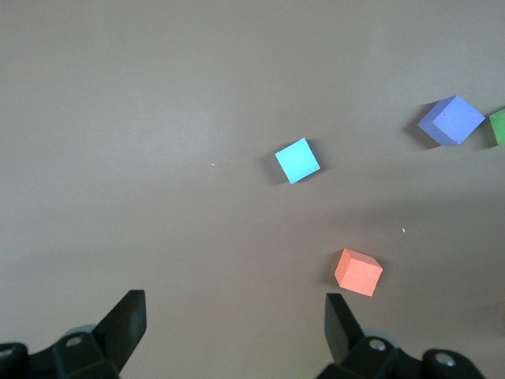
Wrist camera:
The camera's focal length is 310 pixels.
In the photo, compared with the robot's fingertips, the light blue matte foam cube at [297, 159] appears higher.
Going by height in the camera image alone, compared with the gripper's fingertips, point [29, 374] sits lower.
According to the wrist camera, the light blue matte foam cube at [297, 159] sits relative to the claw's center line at 87 mm up.
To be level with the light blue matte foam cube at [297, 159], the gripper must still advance 385 mm.
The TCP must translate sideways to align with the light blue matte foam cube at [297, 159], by 84 mm to the right.
